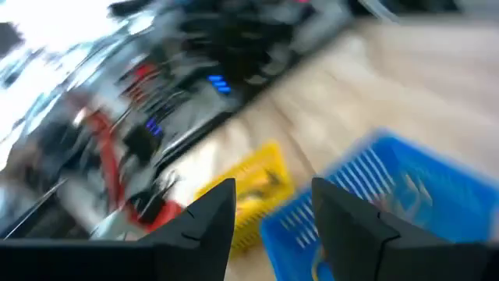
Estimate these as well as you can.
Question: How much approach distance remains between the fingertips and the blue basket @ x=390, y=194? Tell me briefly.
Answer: 12.0 centimetres or so.

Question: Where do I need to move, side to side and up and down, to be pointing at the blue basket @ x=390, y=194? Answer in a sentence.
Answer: 12.7 centimetres right and 7.8 centimetres down should do it.

